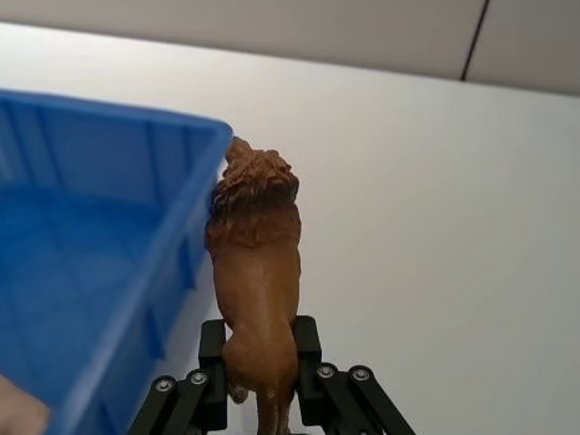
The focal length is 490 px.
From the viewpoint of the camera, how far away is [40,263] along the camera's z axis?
0.911 ft

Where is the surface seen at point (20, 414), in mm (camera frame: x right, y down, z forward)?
(-106, 78, 185)

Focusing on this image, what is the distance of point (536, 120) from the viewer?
43.8 centimetres

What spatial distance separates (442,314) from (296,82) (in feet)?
0.891

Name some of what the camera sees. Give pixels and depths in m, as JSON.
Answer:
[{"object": "brown lion doll", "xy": [255, 247], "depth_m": 0.165}]

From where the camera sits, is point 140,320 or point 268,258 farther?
point 140,320

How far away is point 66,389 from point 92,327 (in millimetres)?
36

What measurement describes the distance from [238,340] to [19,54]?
0.465m

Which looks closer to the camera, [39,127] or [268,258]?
[268,258]

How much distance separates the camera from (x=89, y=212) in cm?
31.4

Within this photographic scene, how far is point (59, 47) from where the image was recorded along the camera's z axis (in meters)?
0.493

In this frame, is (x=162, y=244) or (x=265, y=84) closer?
(x=162, y=244)

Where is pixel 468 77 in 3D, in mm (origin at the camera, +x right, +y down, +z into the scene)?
(176, -139, 500)

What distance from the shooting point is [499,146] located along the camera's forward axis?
40.9 centimetres

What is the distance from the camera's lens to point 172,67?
1.568 ft

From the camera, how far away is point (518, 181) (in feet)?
1.245

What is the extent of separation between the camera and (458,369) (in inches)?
10.22

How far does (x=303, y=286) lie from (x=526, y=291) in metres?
0.132
